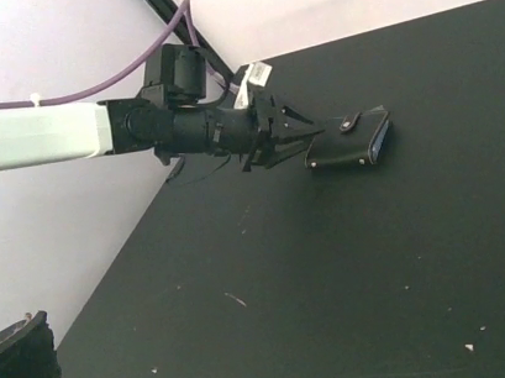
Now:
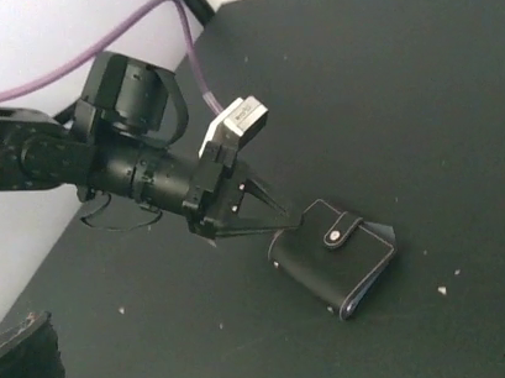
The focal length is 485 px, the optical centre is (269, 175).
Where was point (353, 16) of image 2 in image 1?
[367, 79]
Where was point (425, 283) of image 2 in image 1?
[452, 340]
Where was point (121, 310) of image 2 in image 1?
[154, 370]
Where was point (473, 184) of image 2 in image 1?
[492, 241]
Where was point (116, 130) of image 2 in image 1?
moved
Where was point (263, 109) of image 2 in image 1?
moved
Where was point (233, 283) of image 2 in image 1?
[263, 342]
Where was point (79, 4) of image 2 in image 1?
[108, 74]
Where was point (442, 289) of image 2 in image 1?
[469, 346]
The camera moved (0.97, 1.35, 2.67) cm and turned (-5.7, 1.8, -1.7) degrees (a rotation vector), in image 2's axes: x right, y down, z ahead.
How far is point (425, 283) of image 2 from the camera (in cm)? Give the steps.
In image 1: (452, 340)
Lens distortion: small
Corrected for the turn = (452, 340) rotated by (5.7, -1.8, 1.7) degrees = (426, 291)
Parallax in y = 291 - 283 = 8 px, too small to triangulate
Estimated depth ≈ 37.5 cm
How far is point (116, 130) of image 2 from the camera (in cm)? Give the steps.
In image 1: it moved, so can't triangulate
Estimated depth ≈ 42.3 cm
